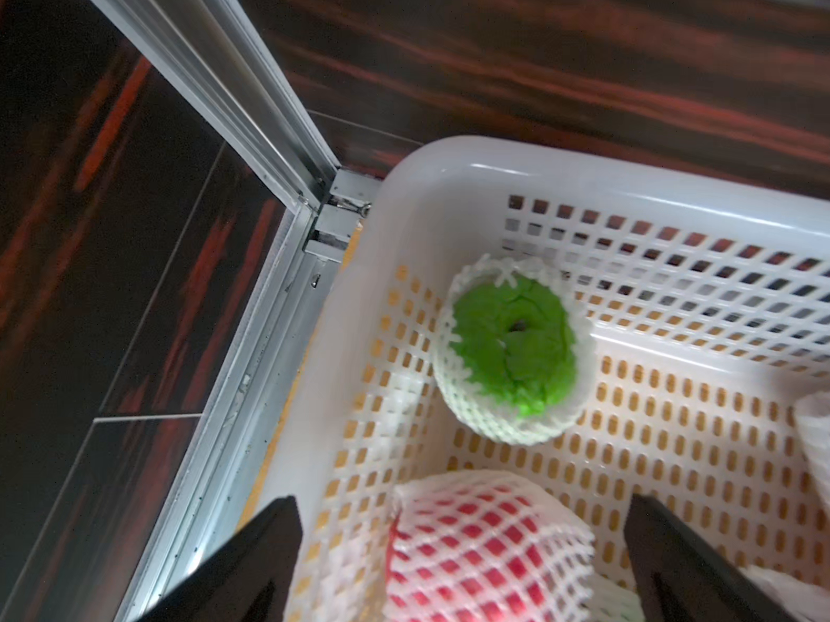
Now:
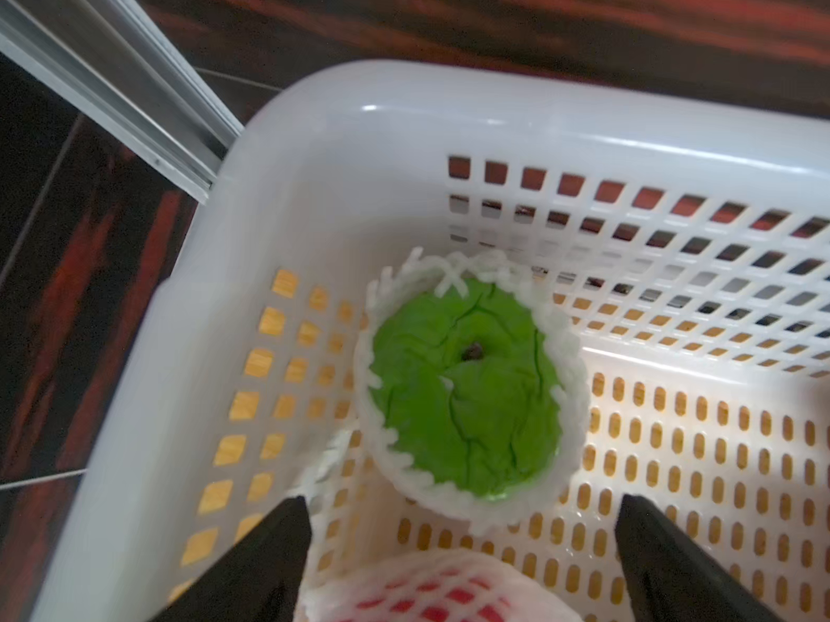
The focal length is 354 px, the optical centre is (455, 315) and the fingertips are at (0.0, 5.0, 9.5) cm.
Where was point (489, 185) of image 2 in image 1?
[534, 214]
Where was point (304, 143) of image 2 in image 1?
[423, 185]
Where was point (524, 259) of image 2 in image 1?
[554, 264]
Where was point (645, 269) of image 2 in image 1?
[642, 275]
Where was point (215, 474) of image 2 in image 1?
[360, 387]
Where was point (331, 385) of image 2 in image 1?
[415, 346]
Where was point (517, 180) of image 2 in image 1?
[554, 211]
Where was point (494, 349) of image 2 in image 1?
[532, 324]
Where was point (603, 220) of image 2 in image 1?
[611, 240]
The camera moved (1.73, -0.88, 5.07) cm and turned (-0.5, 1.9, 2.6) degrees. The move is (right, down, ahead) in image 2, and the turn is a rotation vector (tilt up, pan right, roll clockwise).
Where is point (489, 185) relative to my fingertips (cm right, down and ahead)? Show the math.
Same point in image 1: (534, 214)
Lens distortion: small
With the camera's turn undone = (534, 214) rotated by (0.5, -1.9, -2.6) degrees = (517, 208)
Shift in x = 517 - 489 = 28 px
Pixels from centre = 517 - 455 = 62 px
Depth = (focal length × move right - pixels from centre × move ahead) / shift = (354 × 1.73 - 62 × 5.07) / 28 = (612.42 - 314.34) / 28 = 298.08 / 28 = 10.6 cm
Right of the camera ≈ 1.0 cm
Down from the camera ≈ -3.7 cm
Offset = (right, down, depth) - fingertips = (1.0, -3.7, 10.6) - (0.0, 5.0, 9.5) = (1.0, -8.7, 1.1) cm
Would the fingertips close on that exact spot? no
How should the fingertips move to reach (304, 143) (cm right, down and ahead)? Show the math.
Same point in image 1: (423, 185)
Lens distortion: small
With the camera's turn undone = (423, 185) rotated by (0.5, -1.9, -2.6) degrees = (405, 183)
Shift in x = 405 - 304 = 101 px
Pixels from centre = 405 - 455 = -50 px
Depth = (focal length × move right - pixels from centre × move ahead) / shift = (354 × 1.73 - (-50) × 5.07) / 101 = (612.42 - (-253.5)) / 101 = 865.92 / 101 = 8.6 cm
Right of the camera ≈ -3.7 cm
Down from the camera ≈ -3.9 cm
Offset = (right, down, depth) - fingertips = (-3.7, -3.9, 8.6) - (0.0, 5.0, 9.5) = (-3.7, -8.9, -0.9) cm
Would the fingertips close on that exact spot? no
